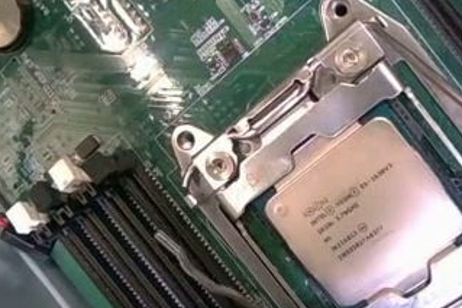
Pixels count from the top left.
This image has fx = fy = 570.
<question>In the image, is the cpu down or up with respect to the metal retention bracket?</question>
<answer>down</answer>
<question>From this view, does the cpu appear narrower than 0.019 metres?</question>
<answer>Nope.</answer>
